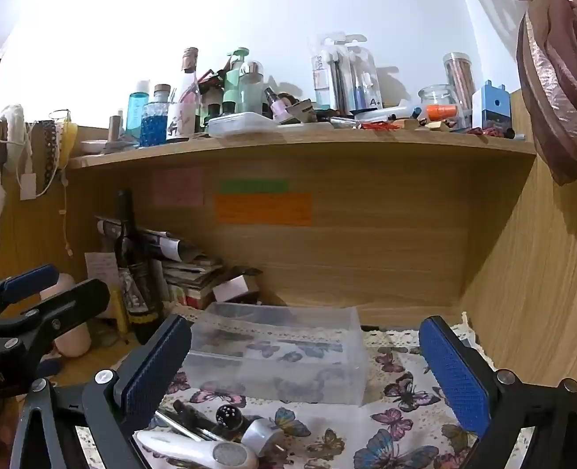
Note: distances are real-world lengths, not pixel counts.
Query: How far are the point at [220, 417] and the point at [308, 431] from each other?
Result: Close to 4.2in.
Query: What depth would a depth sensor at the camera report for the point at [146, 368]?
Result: Depth: 2.8in.
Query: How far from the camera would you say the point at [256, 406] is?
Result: About 12.1in.
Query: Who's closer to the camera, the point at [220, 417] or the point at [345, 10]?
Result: It's the point at [220, 417].
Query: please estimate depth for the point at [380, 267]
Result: Around 20.1in.
